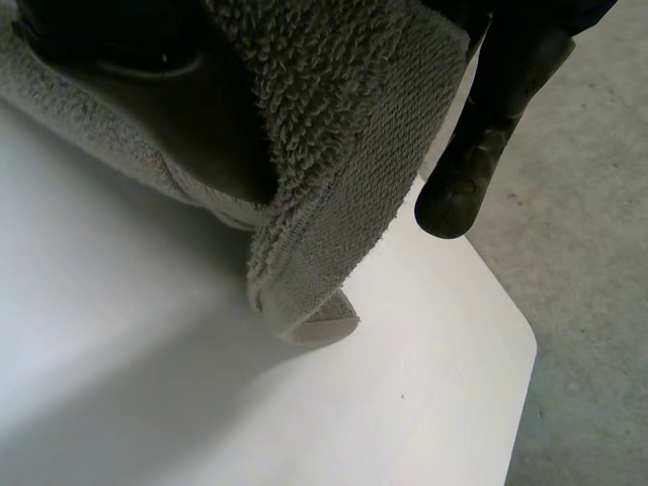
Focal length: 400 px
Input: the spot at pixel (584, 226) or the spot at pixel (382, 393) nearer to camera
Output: The spot at pixel (382, 393).
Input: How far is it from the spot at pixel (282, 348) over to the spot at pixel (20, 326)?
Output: 0.184 meters.
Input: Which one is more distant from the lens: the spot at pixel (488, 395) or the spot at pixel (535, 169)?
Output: The spot at pixel (535, 169).
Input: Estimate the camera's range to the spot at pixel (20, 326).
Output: 0.229 meters.
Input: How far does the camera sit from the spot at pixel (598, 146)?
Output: 0.579 meters.
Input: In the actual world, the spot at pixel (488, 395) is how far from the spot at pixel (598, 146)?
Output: 0.394 meters.
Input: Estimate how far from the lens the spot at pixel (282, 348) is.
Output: 0.338 meters.
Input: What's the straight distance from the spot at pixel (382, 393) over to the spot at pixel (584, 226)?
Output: 0.456 meters.
